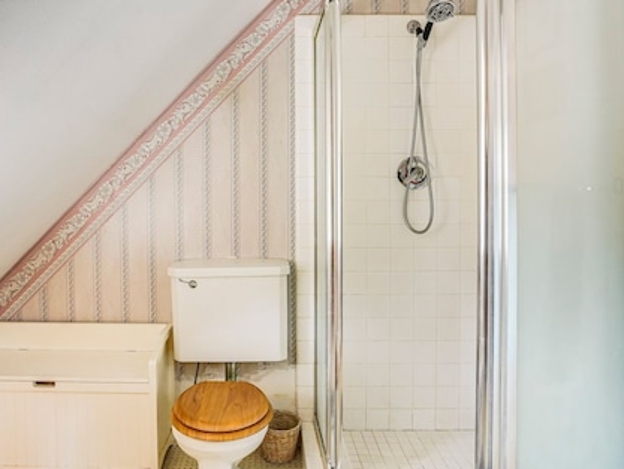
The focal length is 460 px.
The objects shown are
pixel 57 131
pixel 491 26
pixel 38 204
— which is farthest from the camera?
pixel 38 204

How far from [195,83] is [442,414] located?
193 cm

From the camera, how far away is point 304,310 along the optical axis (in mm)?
2233

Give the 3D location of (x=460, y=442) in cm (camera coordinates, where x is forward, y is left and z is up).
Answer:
(217, -64, -92)

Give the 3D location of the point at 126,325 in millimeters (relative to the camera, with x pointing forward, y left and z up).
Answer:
(2122, 876, -428)

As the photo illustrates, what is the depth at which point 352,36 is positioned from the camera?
2102 millimetres

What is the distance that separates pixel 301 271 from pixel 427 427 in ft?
3.02

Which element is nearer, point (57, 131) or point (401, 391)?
point (57, 131)

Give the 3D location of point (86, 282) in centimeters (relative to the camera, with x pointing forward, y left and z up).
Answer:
(214, 109, -23)

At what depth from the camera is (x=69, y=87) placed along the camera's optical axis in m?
1.23

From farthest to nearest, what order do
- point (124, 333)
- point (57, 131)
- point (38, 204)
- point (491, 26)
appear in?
point (124, 333) → point (38, 204) → point (57, 131) → point (491, 26)

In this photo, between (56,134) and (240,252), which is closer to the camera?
(56,134)

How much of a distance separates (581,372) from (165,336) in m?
1.51

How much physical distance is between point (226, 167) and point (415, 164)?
0.87 m

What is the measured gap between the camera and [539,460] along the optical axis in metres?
1.22

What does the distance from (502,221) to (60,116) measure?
126cm

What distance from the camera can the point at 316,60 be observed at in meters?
2.09

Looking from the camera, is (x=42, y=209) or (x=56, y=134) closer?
(x=56, y=134)

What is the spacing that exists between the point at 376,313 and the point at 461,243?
506 millimetres

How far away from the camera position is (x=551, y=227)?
3.91 ft

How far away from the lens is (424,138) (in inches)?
84.4

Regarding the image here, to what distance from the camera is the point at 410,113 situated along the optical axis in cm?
213

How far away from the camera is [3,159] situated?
126 centimetres
